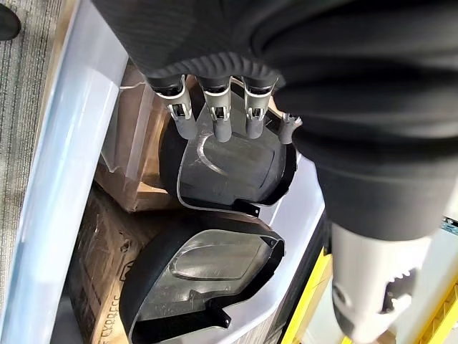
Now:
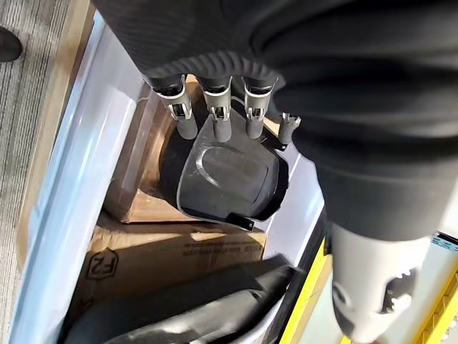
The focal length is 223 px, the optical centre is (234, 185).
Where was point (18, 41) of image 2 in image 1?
[17, 18]
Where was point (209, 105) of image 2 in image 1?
on the gripper
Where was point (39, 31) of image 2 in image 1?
[36, 7]
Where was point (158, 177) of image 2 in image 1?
[158, 166]
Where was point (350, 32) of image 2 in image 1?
on the gripper
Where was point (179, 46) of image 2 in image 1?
on the gripper
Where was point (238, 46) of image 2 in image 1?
on the gripper
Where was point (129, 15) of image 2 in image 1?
on the gripper
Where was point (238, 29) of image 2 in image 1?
on the gripper
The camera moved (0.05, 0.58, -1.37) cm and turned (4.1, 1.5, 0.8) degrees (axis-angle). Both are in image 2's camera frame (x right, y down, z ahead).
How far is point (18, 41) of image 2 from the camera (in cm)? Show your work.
Same point in image 1: (17, 18)
Lens distortion: too large to triangulate
Depth: about 45.0 cm
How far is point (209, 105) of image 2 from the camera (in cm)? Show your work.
Same point in image 1: it moves with the camera, so can't triangulate
Depth: about 15.8 cm
